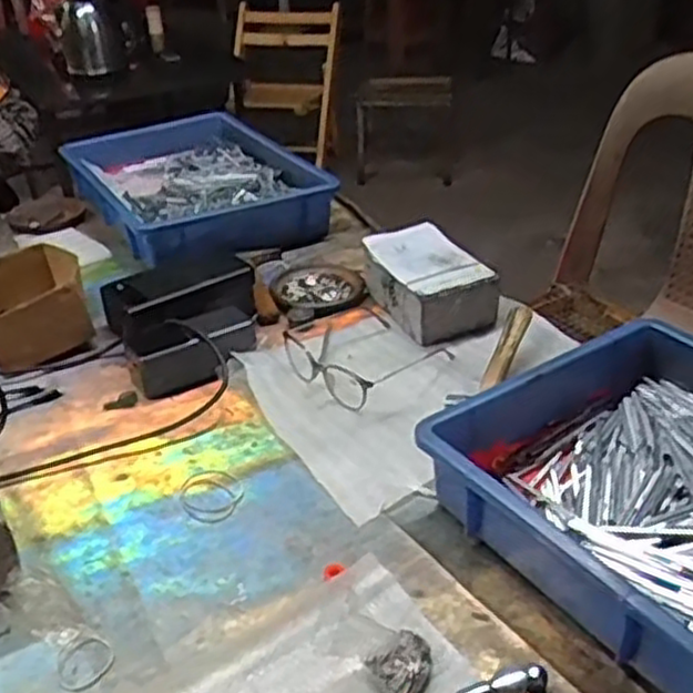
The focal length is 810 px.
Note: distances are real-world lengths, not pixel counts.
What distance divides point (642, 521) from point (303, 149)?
77.57 inches

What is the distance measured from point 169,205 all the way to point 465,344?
479 millimetres

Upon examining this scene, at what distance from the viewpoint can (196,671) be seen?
0.528 metres

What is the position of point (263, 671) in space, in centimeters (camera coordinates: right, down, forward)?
(-5.5, 21.3, 52.9)

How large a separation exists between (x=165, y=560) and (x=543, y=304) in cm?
70.9

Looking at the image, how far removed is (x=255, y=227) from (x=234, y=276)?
188mm

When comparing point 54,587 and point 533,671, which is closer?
point 533,671

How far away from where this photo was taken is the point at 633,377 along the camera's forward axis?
720 millimetres

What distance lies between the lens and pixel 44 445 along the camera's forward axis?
0.754 metres

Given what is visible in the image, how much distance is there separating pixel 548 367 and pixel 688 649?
0.269 metres

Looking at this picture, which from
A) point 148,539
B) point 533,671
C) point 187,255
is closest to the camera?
point 533,671

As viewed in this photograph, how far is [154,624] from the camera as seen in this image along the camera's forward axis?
0.574 meters

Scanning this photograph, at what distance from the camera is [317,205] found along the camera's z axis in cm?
105.9

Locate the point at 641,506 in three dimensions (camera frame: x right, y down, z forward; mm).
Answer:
(225, 122, 618)

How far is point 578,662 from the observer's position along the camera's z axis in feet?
1.742

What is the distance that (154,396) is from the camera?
0.806 metres

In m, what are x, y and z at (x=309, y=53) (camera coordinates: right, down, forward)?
(-0.099, -0.792, 2.222)

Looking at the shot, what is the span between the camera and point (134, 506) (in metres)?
0.674

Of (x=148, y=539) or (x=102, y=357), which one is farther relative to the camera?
(x=102, y=357)

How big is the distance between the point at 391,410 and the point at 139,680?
344 millimetres

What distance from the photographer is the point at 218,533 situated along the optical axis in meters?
0.644

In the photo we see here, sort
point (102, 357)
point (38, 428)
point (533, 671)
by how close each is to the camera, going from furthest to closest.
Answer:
point (102, 357) → point (38, 428) → point (533, 671)
